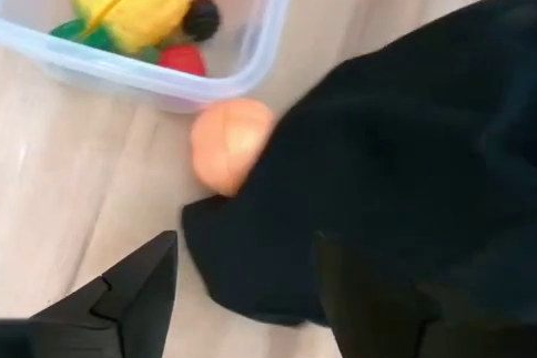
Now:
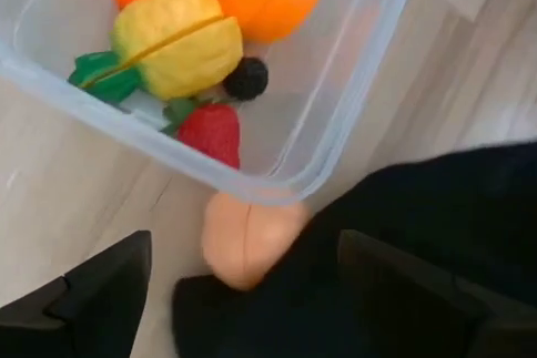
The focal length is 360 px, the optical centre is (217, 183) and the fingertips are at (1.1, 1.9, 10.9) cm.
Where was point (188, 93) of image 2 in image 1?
[152, 41]
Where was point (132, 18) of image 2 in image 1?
out of view
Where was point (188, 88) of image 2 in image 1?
[151, 35]
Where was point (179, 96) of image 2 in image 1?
[145, 45]
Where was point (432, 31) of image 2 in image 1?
out of view
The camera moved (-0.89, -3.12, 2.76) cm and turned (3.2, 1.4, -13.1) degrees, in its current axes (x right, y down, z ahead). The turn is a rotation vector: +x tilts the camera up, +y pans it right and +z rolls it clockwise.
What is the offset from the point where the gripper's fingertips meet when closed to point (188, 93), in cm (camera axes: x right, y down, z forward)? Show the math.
Match in image 1: (152, 41)
Lens distortion: small
Without the rotation = (152, 41) rotated by (-3.2, -1.4, 13.1) degrees = (176, 51)
Disparity in y = 51 - 93 = -42 px
Pixels from centre = 51 - 183 = -132 px
Depth = (focal length * move down - pixels from centre * move ahead) / disparity = (360 * (-3.12) - (-132) * 2.76) / (-42) = (-1123.2 - (-364.32)) / (-42) = -758.88 / (-42) = 18.1 cm
Right of the camera = (x - centre x) * depth / focal length = (188 - 217) * 18.1 / 360 = -1.5 cm
Down from the camera = (y - centre y) * depth / focal length = (93 - 183) * 18.1 / 360 = -4.5 cm
Offset = (right, down, depth) - fingertips = (-1.5, -4.5, 18.1) - (1.1, 1.9, 10.9) = (-2.6, -6.4, 7.2) cm
Would closing now pinch that exact spot? no
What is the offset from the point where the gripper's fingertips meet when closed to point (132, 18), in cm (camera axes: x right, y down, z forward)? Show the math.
Match in image 1: out of view, so can't triangulate
Depth: about 15.4 cm
Right of the camera: about -3.7 cm
Down from the camera: about -7.2 cm
Offset = (right, down, depth) - fingertips = (-3.7, -7.2, 15.4) - (1.1, 1.9, 10.9) = (-4.8, -9.1, 4.5) cm
Would closing now pinch that exact spot? no
